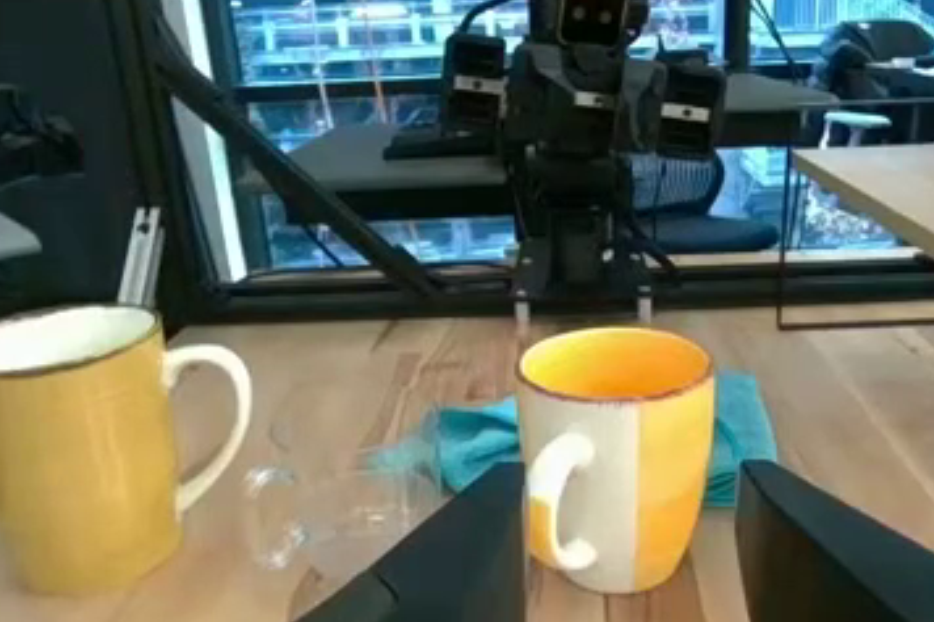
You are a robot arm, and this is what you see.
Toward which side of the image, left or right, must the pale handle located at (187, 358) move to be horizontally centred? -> Right
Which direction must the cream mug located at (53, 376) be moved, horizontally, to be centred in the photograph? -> Right
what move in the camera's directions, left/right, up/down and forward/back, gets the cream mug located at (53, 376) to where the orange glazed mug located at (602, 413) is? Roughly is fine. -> 23 centimetres to the right / 1 centimetre down / 2 centimetres back
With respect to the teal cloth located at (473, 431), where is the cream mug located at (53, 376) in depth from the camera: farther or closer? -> Closer
